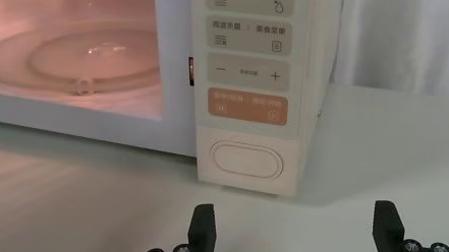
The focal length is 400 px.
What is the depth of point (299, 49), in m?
0.26
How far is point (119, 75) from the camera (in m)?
0.41
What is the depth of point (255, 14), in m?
0.26
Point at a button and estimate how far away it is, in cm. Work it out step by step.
Location: (257, 161)
Endpoints: (211, 154), (282, 165)
Size in the image = √((282 - 211)² + (165 - 154)²) = 72 px
Real size ≈ 5.6 cm
Distance from the camera = focal length · real size / size in the image = 400 · 5.6 / 72 = 31.1 cm
